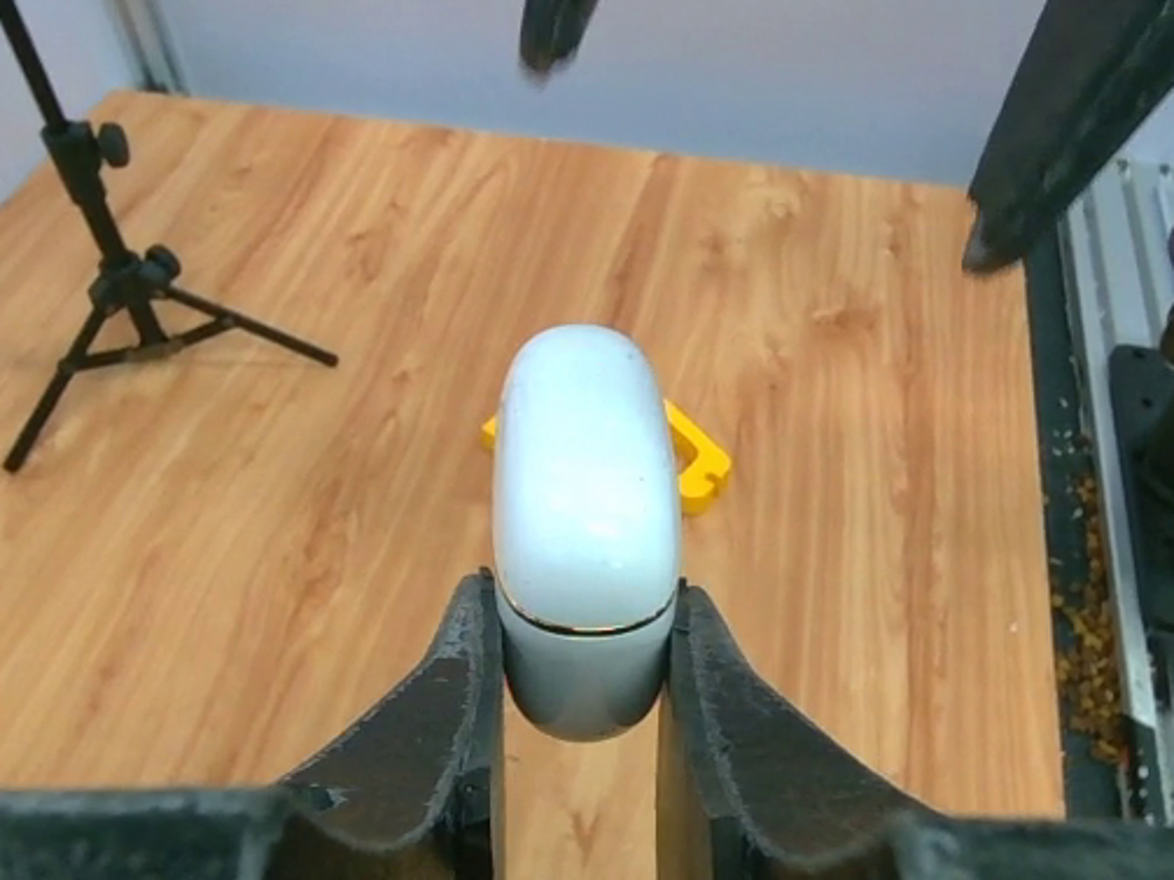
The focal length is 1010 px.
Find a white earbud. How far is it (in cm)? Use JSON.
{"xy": [584, 463], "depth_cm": 11.5}
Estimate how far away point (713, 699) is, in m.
0.099
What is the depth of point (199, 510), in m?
0.539
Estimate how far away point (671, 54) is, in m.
0.744
